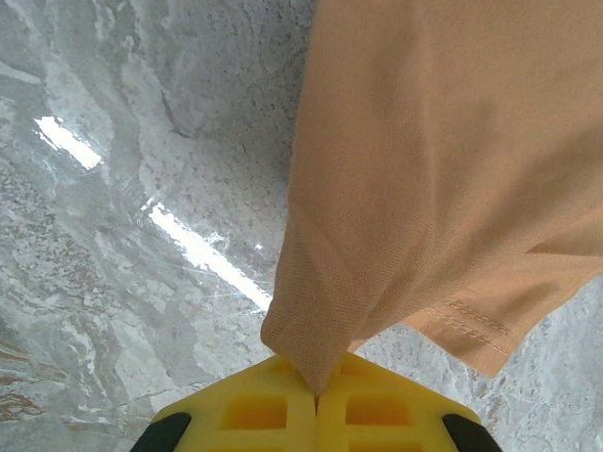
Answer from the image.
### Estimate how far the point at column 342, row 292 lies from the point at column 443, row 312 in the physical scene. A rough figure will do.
3 inches

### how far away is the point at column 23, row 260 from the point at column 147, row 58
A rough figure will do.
3 inches

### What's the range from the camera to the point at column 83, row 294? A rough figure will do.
5 inches

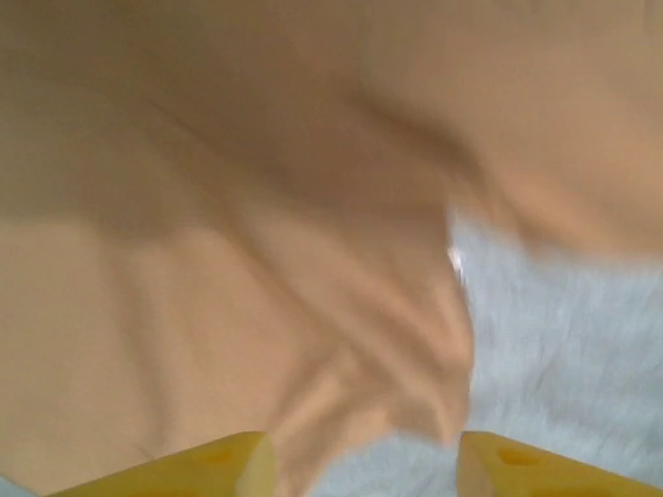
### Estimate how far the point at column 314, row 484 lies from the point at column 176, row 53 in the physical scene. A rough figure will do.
6 inches

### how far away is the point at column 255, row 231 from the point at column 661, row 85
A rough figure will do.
5 inches

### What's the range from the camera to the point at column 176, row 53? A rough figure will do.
4 inches

